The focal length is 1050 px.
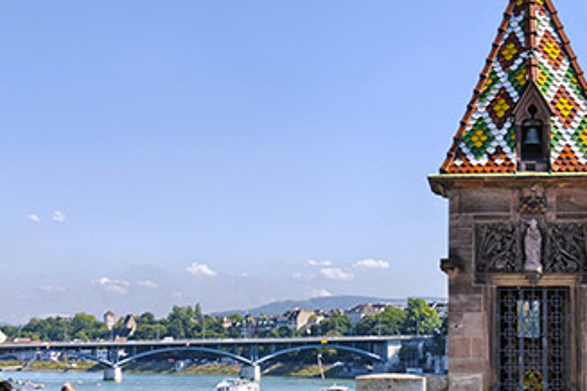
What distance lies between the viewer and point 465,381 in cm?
1489

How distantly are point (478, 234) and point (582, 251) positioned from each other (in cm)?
149

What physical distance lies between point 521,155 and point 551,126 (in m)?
0.60

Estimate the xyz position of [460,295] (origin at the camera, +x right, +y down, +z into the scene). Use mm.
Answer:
(2394, 1428, 14968)

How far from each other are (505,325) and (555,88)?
3.61 meters

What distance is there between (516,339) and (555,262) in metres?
1.36

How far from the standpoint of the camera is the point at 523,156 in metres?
15.3

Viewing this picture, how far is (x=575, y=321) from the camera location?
48.7ft

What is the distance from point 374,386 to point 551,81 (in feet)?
18.8

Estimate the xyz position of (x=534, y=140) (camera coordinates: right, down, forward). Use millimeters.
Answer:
(3530, -805, 15324)

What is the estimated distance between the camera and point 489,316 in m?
15.1

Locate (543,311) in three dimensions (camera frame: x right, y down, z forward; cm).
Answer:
(366, 170, 1522)

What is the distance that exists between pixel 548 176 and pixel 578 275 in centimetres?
147

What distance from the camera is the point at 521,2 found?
16454 millimetres

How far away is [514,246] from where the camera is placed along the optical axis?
14930 mm

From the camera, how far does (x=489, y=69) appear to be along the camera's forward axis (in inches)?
635

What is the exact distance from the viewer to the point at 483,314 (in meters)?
14.9

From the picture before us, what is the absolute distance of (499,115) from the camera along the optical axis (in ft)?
50.9
